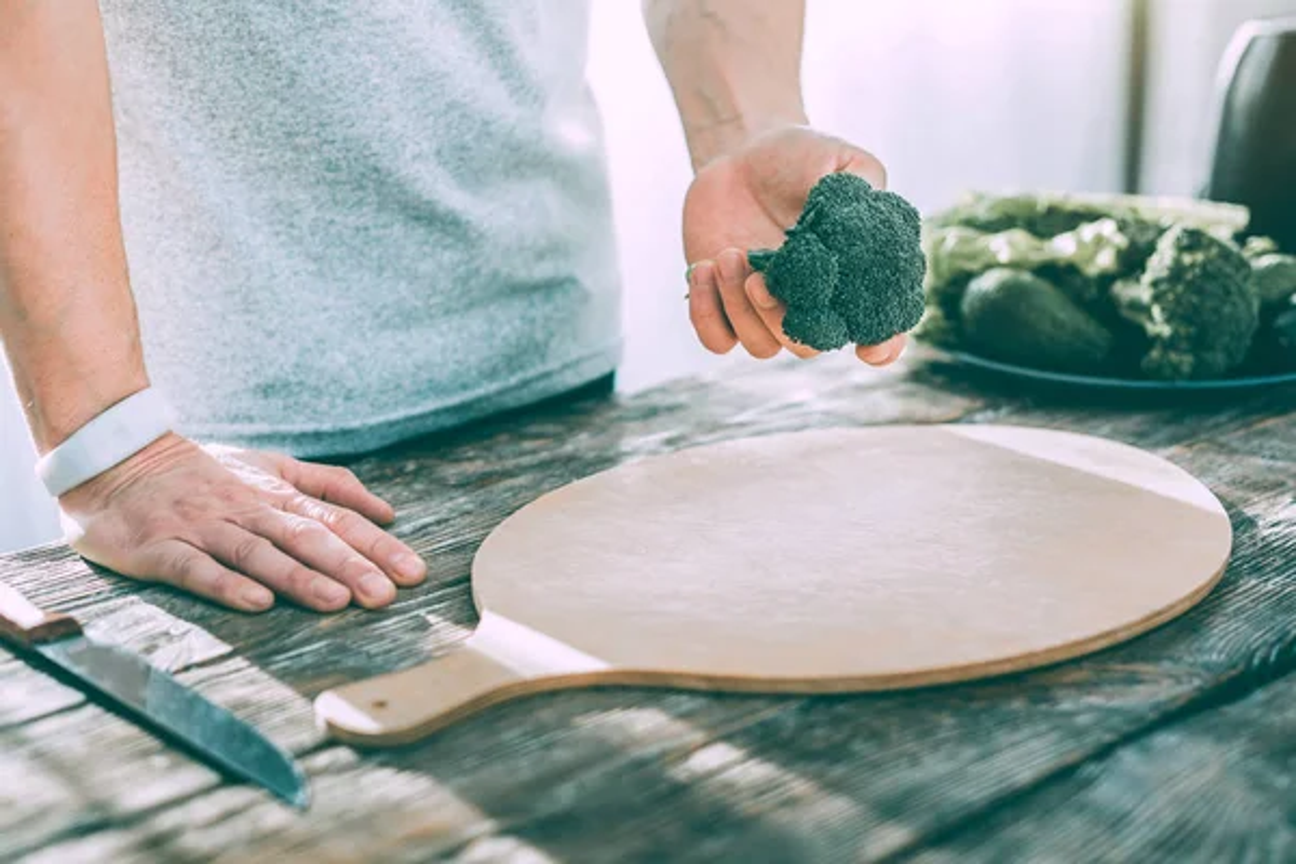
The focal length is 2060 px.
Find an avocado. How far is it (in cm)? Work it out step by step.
Pixel: (1031, 325)
Edges: (964, 297), (1109, 355)
Size in pixels = √((1109 - 964)² + (355 - 297)²) = 156 px
Real size ≈ 9.6 cm
Distance from the camera = focal length · real size / size in pixels = 2060 · 9.6 / 156 = 126.8 cm
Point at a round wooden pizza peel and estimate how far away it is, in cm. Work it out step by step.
Pixel: (815, 569)
Edges: (316, 705), (1223, 510)
Size in pixels = √((1223 - 316)² + (705 - 510)²) = 928 px
Real size ≈ 44.0 cm
Distance from the camera = focal length · real size / size in pixels = 2060 · 44.0 / 928 = 97.7 cm
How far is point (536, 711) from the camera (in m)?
0.883
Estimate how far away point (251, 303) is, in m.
1.202
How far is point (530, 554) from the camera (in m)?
1.006
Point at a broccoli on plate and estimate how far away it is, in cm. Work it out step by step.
Pixel: (1191, 305)
Edges: (1191, 227), (1191, 376)
Size in pixels = 376 - 227 = 149 px
Real size ≈ 8.9 cm
Distance from the camera = focal length · real size / size in pixels = 2060 · 8.9 / 149 = 123.0 cm
